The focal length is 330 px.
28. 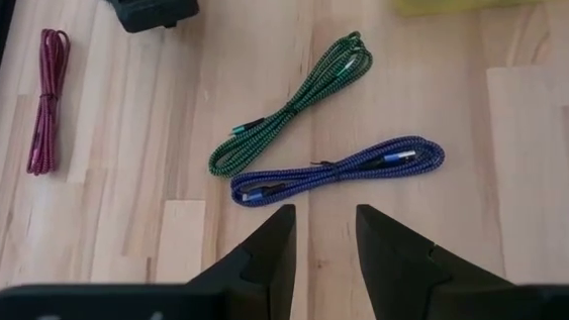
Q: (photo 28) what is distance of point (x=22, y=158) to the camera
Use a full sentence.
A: Looking through the camera, point (x=22, y=158) is about 0.37m away.
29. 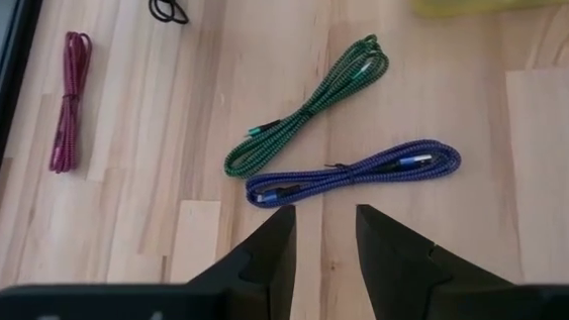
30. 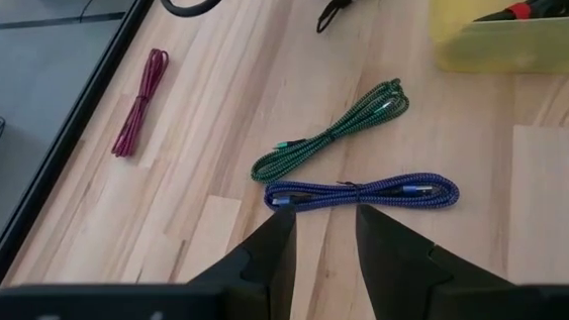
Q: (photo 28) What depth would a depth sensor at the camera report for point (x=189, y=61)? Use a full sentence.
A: Relative to the camera, point (x=189, y=61) sits at a depth of 0.33m.
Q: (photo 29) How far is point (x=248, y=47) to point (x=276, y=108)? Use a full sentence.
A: From point (x=248, y=47) to point (x=276, y=108) it is 0.07m.
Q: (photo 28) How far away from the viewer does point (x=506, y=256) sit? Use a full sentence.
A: The z-distance from the camera to point (x=506, y=256) is 0.22m.
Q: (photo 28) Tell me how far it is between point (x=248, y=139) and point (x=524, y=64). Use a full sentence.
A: The distance of point (x=248, y=139) from point (x=524, y=64) is about 0.22m.
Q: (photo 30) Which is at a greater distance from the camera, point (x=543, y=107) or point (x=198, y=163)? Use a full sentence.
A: Of point (x=543, y=107) and point (x=198, y=163), the camera is farther from point (x=198, y=163).
